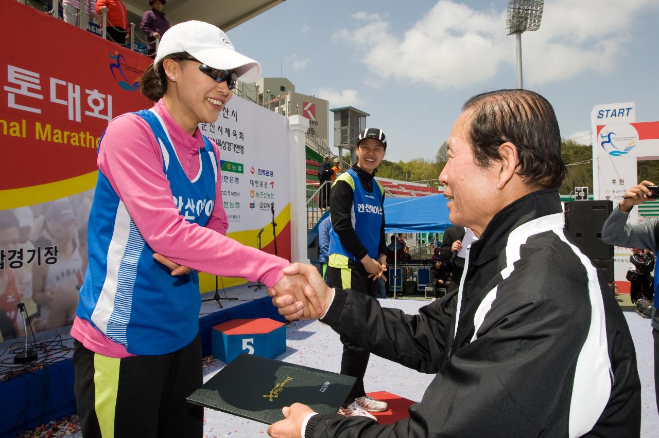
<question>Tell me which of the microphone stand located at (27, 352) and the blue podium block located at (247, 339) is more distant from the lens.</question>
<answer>blue podium block</answer>
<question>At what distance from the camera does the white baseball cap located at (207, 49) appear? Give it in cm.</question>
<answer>121.7</answer>
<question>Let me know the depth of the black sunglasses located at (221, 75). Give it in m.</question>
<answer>1.257</answer>
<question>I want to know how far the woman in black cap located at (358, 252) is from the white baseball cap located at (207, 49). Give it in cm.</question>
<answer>121.6</answer>
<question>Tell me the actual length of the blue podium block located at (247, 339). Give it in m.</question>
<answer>0.476</answer>
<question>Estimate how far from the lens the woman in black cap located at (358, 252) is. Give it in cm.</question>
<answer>217.1</answer>
